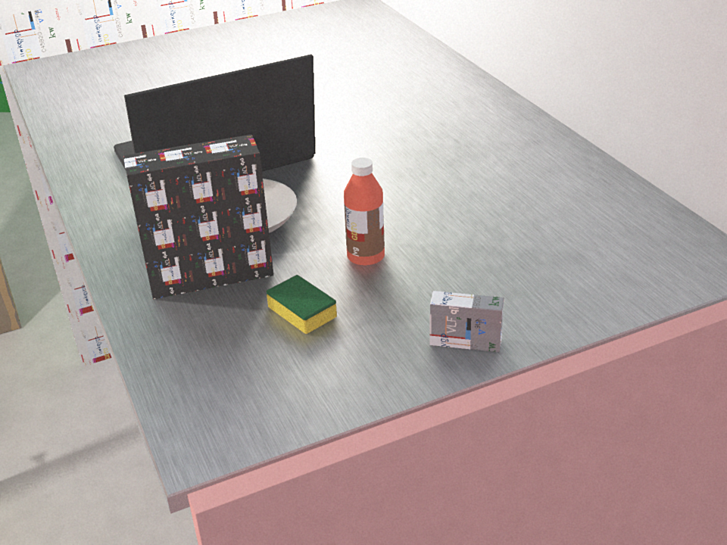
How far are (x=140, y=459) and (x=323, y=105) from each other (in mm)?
1005

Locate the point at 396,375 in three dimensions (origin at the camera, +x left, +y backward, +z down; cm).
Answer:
(-4.1, -116.8, 13.0)

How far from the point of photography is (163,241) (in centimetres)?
127.0

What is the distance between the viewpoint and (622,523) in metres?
0.906

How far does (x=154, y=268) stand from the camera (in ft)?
4.231

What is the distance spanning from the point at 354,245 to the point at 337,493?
0.684m

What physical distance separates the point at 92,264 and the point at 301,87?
0.444m

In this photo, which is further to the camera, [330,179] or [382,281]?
[330,179]

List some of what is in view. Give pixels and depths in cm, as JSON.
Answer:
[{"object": "sponge", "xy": [301, 303], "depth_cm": 124.8}, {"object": "box", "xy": [466, 321], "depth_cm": 117.8}]

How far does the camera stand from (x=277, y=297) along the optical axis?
4.141ft

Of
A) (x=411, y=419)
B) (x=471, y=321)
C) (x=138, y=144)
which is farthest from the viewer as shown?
(x=138, y=144)

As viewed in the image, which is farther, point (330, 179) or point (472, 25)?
point (472, 25)

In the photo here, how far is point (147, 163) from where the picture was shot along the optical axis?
1.226 m

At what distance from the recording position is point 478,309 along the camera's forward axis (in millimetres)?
1163

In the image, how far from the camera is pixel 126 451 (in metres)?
2.276

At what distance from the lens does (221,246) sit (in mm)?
1300

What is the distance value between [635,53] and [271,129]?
1.972ft

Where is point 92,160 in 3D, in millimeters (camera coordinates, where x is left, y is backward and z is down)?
(484, -1666, -201)
